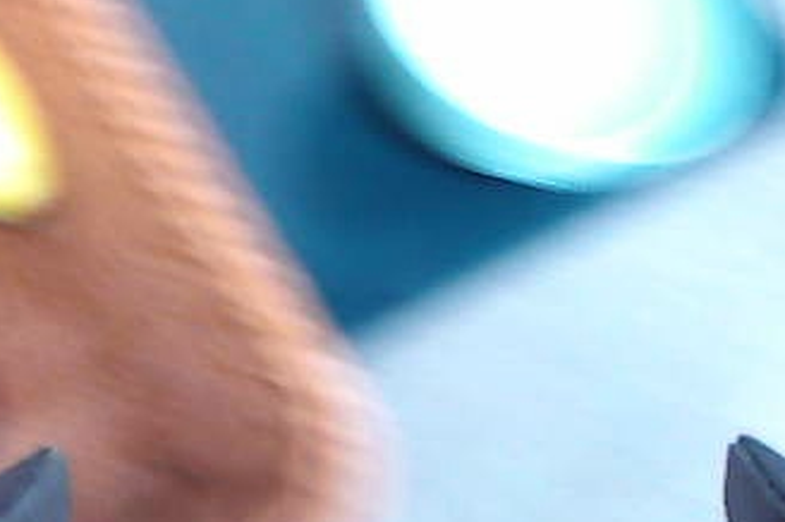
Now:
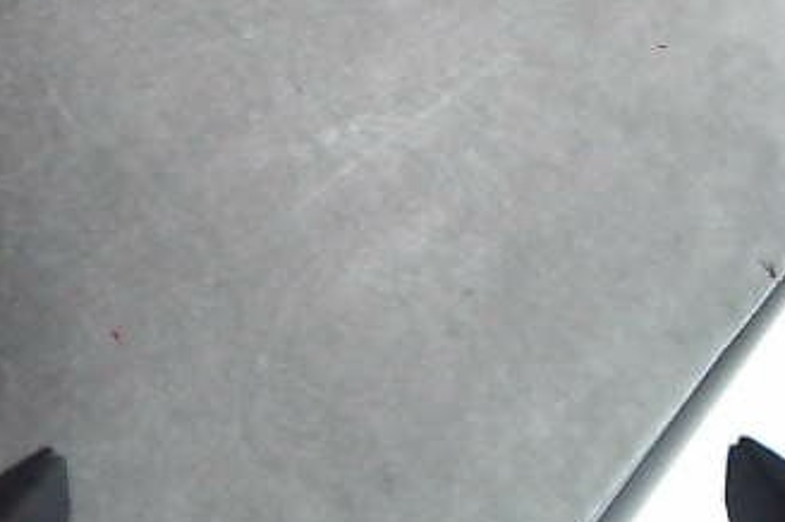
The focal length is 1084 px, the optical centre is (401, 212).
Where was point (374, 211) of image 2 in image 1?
out of view
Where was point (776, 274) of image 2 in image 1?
out of view
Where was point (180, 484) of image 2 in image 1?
out of view
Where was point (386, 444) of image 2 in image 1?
out of view
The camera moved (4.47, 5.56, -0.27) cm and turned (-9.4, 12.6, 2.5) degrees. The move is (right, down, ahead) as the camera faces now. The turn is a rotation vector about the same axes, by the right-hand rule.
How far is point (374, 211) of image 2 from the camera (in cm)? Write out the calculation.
Match in image 1: out of view, so can't triangulate
Estimated depth ≈ 37.1 cm
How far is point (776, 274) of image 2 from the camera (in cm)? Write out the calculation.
Match in image 1: out of view, so can't triangulate
Estimated depth ≈ 45.9 cm
